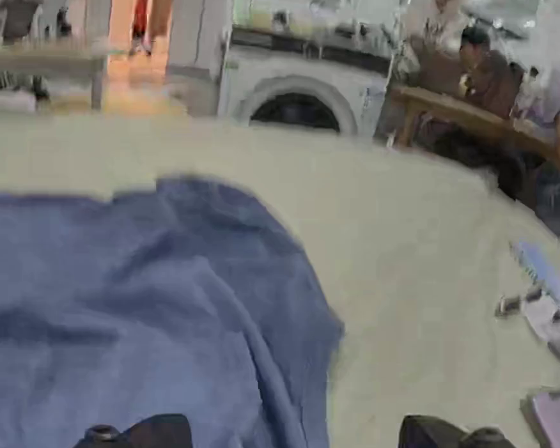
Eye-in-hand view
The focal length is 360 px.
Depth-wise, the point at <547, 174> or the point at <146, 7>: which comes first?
the point at <547, 174>

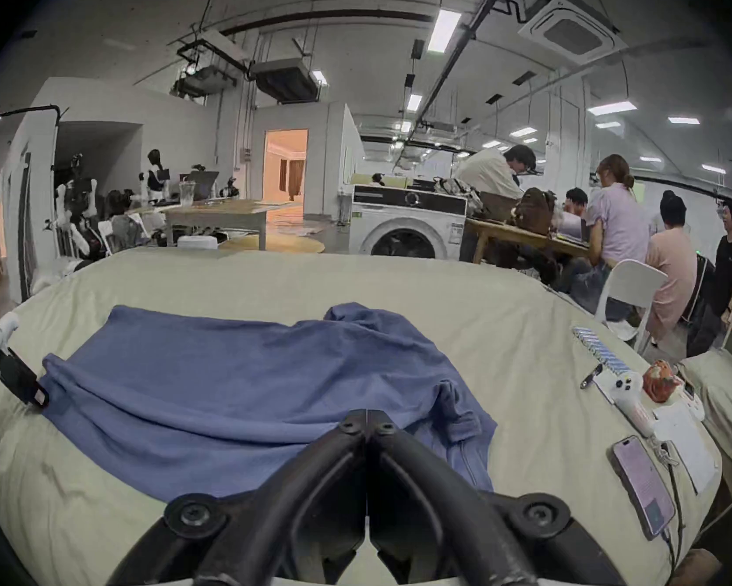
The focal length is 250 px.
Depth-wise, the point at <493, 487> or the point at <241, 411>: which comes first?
the point at <493, 487>

